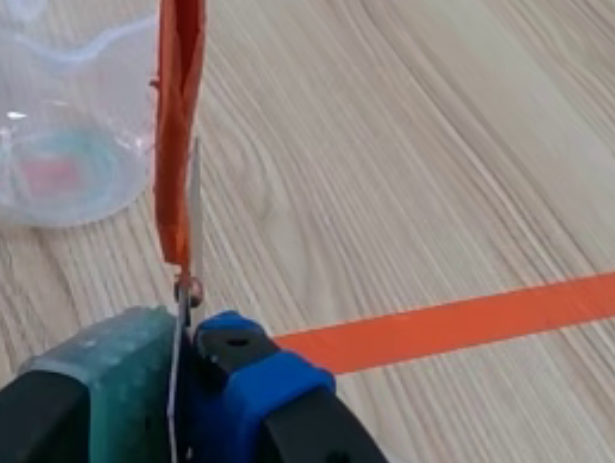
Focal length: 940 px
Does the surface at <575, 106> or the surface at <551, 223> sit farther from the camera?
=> The surface at <575, 106>.
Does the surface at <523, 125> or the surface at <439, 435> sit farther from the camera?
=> The surface at <523, 125>.
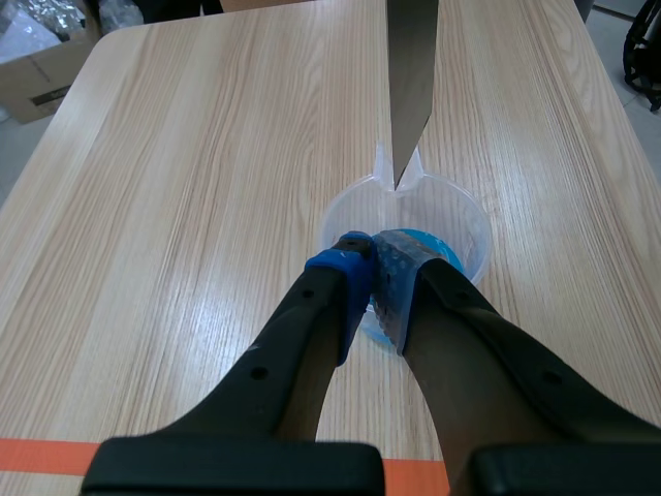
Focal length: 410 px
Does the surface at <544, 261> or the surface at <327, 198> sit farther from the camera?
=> The surface at <327, 198>.
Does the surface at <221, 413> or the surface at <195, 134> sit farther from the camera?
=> The surface at <195, 134>.
